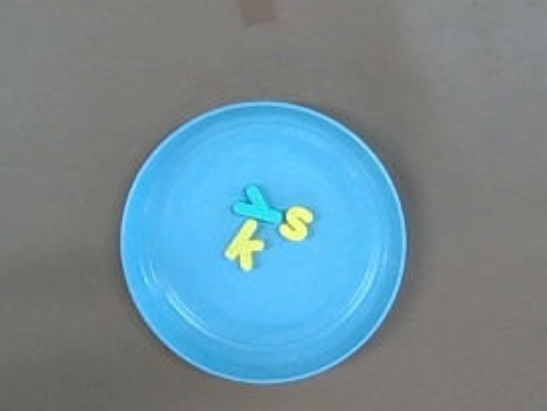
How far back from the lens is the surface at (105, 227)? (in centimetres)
That's 56.9 cm.
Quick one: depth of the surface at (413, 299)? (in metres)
0.563 m, roughly.
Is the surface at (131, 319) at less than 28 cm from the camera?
No.
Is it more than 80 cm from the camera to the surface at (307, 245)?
No.
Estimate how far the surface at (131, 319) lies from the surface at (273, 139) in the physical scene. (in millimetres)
About 169 mm.
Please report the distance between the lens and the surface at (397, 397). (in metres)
Looks like 0.573 m.
